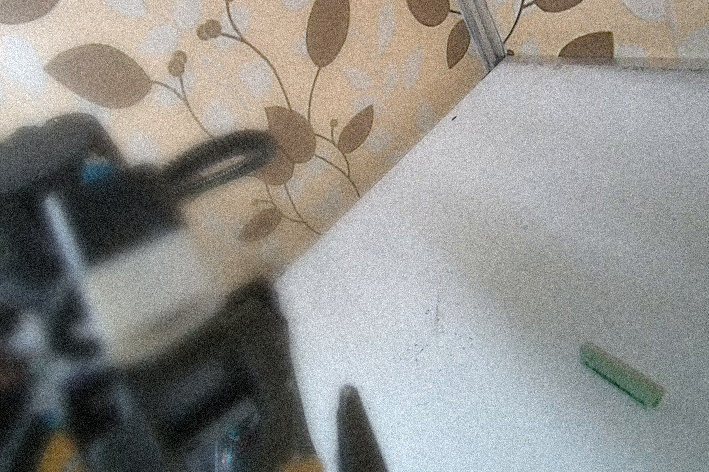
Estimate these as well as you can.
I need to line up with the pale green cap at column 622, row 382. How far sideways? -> Best guess: 26.1 cm right.
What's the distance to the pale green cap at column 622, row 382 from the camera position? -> Roughly 28.2 cm from the viewpoint.
